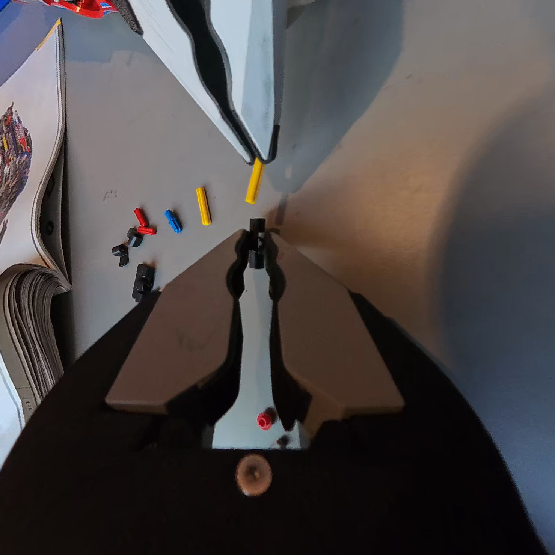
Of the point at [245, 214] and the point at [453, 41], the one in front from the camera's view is the point at [453, 41].
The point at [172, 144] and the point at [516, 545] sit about 8.6 inches from each other.
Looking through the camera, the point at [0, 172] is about 12.4 inches away.
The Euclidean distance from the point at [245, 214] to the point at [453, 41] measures 4.4 inches.
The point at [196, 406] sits 2.7 inches from the camera.
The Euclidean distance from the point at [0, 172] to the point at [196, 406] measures 16.3 inches.
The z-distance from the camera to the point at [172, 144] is 7.5 inches.
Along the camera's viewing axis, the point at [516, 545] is 2.0 inches out.
